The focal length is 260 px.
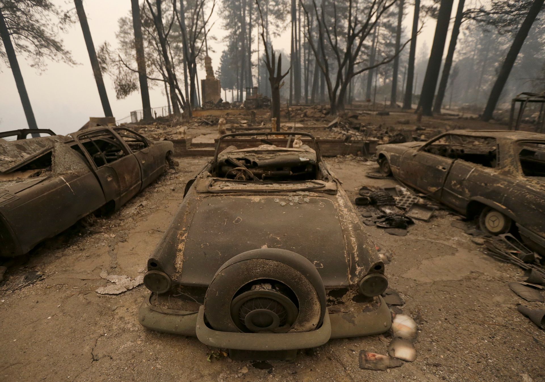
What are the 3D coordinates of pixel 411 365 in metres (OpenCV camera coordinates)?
(0.99, 1.24, 1.83)

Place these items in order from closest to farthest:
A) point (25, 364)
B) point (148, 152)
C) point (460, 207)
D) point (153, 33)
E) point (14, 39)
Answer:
1. point (25, 364)
2. point (460, 207)
3. point (148, 152)
4. point (14, 39)
5. point (153, 33)

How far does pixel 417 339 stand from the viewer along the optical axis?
204 cm

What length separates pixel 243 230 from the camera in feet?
7.02

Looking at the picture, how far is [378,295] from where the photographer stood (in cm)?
199

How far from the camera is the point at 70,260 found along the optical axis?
327cm

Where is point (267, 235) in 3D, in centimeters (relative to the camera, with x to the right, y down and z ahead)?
(-4, 36, 208)

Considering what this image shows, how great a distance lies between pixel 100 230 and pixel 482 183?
5.71m

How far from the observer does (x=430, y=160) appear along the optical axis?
4.75 meters

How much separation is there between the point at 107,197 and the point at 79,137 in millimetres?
1164

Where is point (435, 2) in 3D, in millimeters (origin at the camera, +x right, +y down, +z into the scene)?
(11844, -13765, 18641)

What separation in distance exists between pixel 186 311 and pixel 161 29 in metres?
20.6

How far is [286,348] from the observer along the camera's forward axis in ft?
5.01

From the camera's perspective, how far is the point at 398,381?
171cm

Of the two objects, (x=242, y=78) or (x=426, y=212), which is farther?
(x=242, y=78)

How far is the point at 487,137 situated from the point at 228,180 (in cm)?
409

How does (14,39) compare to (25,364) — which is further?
(14,39)

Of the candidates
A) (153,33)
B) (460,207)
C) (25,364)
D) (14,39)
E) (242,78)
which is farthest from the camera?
(242,78)

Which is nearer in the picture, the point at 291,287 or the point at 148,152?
the point at 291,287

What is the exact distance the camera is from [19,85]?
18.7 metres

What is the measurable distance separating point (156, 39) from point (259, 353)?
2677 centimetres

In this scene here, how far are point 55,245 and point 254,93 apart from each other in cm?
2578

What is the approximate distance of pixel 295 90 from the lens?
109ft
